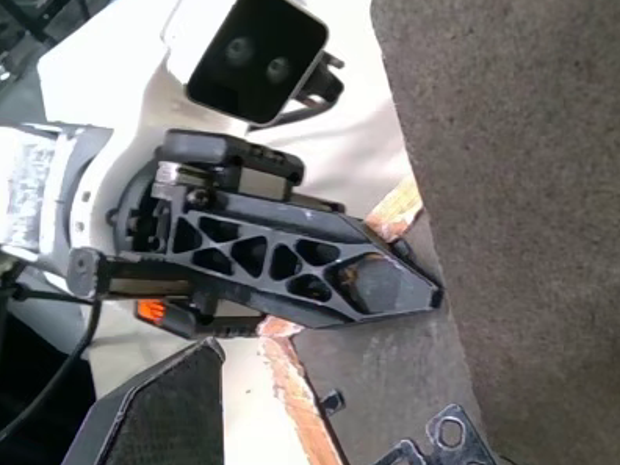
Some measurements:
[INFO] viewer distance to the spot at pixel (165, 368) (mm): 91
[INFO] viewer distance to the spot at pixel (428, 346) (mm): 131
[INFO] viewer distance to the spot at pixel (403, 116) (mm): 73
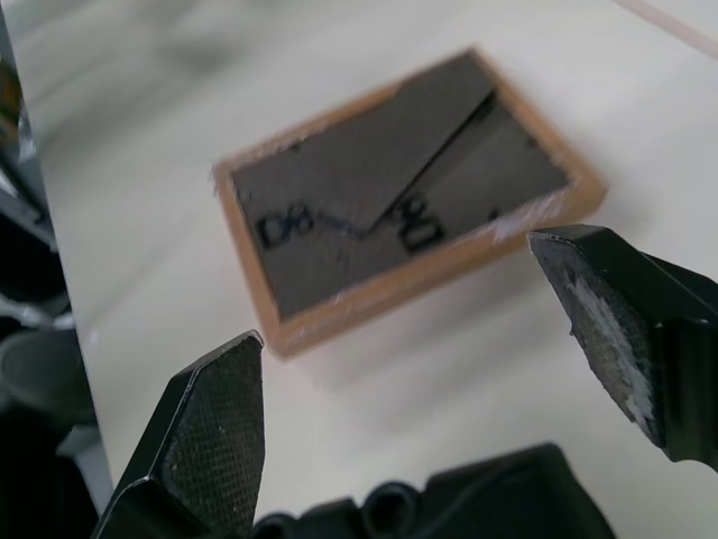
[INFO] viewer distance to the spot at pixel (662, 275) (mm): 67
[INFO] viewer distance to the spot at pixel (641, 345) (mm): 66
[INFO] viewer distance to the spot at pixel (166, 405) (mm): 75
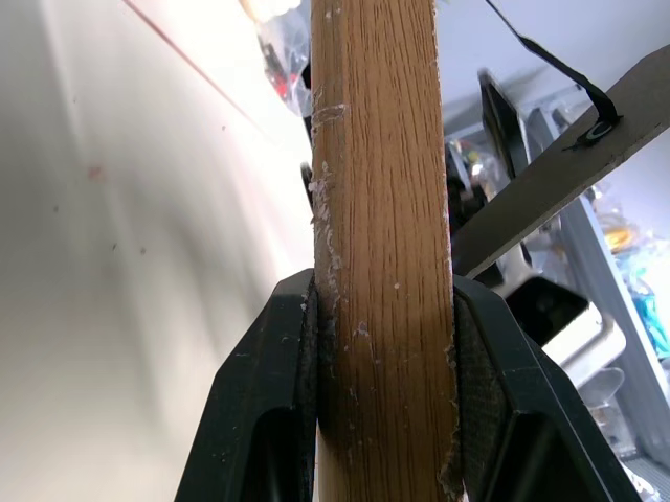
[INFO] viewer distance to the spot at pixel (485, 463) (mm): 64
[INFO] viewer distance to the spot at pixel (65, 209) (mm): 156
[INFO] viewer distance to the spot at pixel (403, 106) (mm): 90
